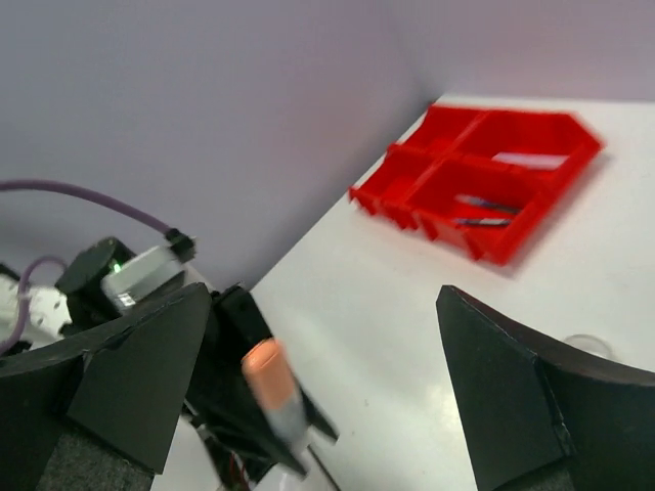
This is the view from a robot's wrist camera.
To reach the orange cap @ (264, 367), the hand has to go left.
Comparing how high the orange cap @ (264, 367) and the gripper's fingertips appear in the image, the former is lower.
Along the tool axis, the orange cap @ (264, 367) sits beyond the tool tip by 0.3 inches.
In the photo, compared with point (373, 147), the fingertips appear lower.
